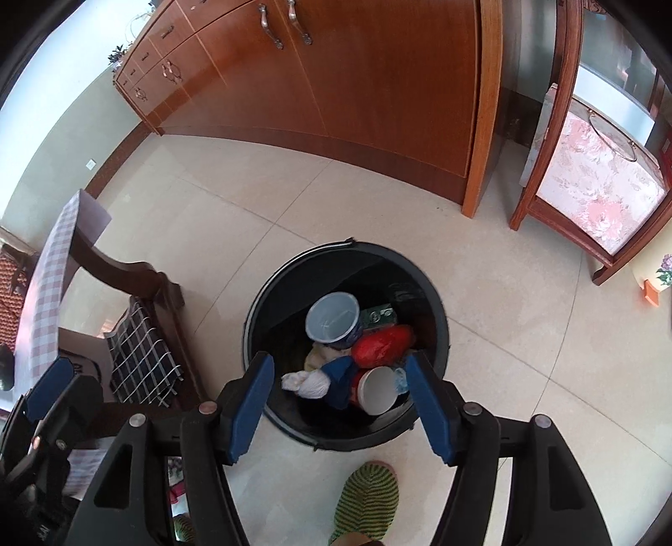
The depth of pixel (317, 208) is 26.5 in.
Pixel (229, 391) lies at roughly 3.3 in from the camera.
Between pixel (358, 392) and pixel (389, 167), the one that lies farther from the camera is pixel (389, 167).
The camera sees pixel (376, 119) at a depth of 18.7 in.
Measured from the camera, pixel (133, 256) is 34.2 in away.
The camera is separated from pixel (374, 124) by 19.4 in.
